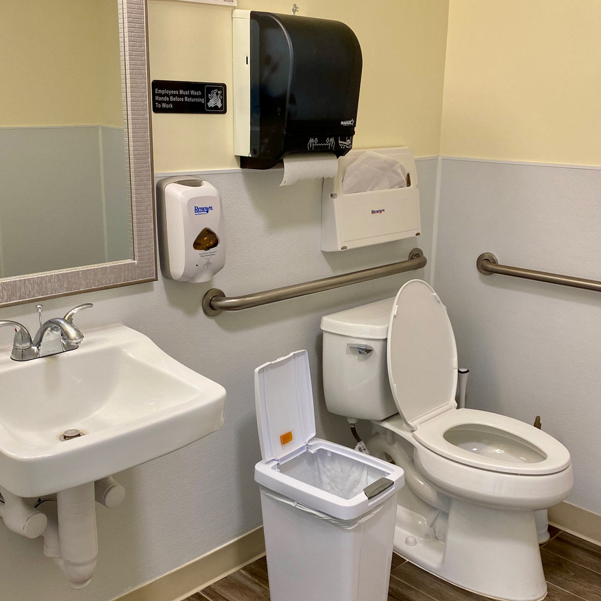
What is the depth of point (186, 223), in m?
1.816
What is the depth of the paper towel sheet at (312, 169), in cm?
199.8
